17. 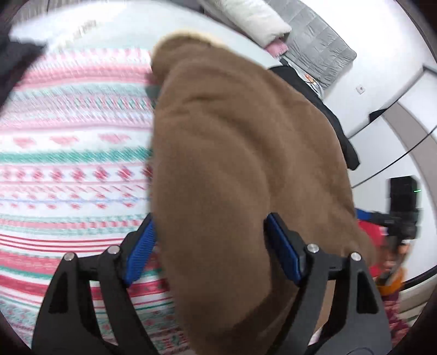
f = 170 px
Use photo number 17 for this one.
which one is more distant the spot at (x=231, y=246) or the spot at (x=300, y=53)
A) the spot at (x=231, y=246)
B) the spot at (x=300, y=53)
B) the spot at (x=300, y=53)
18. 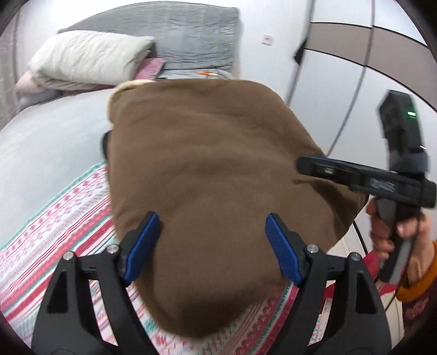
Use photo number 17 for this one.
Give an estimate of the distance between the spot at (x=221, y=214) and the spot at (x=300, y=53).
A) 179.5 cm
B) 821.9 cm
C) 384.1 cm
A) 179.5 cm
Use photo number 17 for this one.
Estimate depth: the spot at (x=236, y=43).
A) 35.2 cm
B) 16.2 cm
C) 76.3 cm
C) 76.3 cm
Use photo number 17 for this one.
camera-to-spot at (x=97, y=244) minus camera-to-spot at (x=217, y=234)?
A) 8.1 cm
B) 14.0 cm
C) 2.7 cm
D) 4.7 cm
C) 2.7 cm
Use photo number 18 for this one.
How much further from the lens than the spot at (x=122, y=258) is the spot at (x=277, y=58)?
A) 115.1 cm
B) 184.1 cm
A) 115.1 cm
